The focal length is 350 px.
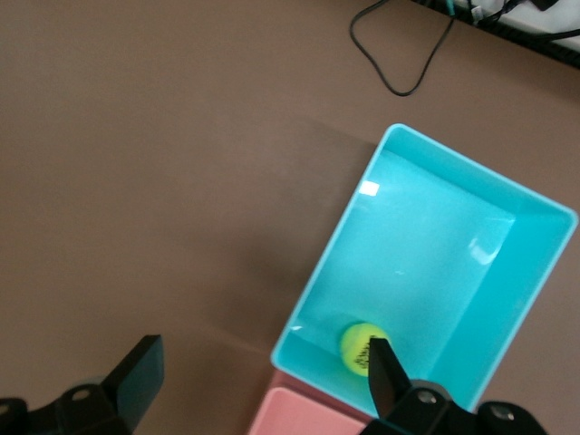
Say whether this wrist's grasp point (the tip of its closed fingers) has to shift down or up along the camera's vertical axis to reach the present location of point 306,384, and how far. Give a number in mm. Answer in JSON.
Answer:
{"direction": "down", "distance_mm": 152}

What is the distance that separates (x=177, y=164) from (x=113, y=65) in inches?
6.70

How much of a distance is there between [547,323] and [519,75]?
0.357m

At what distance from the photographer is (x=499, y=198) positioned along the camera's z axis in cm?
45.7

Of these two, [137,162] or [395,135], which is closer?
[395,135]

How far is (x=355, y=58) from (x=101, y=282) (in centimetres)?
49.5

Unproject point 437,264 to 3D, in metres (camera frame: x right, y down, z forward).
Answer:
(0.208, 0.065, 0.502)

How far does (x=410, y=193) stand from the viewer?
499 mm

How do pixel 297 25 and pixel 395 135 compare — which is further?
pixel 297 25

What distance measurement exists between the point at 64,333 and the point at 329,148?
1.584 ft

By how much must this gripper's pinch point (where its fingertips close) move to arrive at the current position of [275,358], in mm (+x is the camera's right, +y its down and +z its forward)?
(-9, 107, 255)

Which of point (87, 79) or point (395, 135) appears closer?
point (395, 135)

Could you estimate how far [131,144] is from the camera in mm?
508

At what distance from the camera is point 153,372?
14.0 centimetres

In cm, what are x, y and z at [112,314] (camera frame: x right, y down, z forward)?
(-26.9, 14.4, 52.2)

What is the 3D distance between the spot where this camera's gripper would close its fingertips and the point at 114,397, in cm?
6.9

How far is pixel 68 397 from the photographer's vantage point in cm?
10.3

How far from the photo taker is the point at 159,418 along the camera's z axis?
1.731 feet

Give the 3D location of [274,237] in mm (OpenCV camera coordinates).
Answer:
(-26, 27, 509)

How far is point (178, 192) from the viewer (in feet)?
1.673

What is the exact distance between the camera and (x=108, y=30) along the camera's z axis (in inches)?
19.76

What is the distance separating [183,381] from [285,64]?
49.0 centimetres

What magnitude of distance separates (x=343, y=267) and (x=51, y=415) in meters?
0.431

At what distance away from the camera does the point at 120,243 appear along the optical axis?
1.693 ft

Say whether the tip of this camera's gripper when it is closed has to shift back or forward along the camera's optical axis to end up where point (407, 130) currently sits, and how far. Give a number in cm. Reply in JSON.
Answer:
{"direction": "forward", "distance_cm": 22.9}
